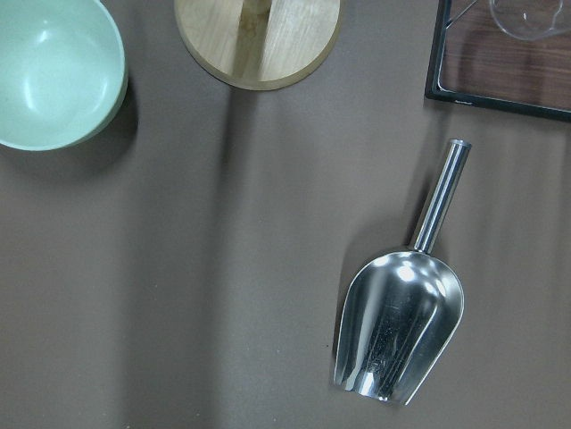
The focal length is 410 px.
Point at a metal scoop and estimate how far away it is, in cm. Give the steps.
Location: (403, 307)
Edges: (386, 253), (463, 302)
Size in pixels = sqrt((463 - 386)**2 + (302 - 253)**2) = 91 px
True size ~ 7.6 cm
Distance = focal length * true size / size in pixels = 410 * 7.6 / 91 = 34.2 cm
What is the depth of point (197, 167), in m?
0.375
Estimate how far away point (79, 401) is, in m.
0.375
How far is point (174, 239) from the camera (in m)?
0.376
